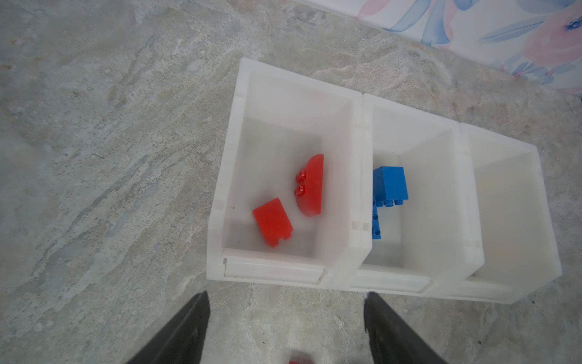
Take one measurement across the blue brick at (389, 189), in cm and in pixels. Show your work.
Actual span ~ 4.4 cm
Opposite edges: (386, 166), (392, 205)
Apparent span = sqrt((392 - 386)**2 + (205 - 166)**2) = 39 px
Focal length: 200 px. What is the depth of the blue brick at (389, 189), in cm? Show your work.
Distance from the camera = focal length * actual span / apparent span = 200 * 4.4 / 39 = 22.6 cm
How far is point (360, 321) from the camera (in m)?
0.235
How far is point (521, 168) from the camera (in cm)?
25.5
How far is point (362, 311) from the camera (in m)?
0.238
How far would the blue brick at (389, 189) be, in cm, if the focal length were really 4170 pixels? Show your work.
Distance from the camera = focal length * actual span / apparent span = 4170 * 4.4 / 39 = 470.5 cm
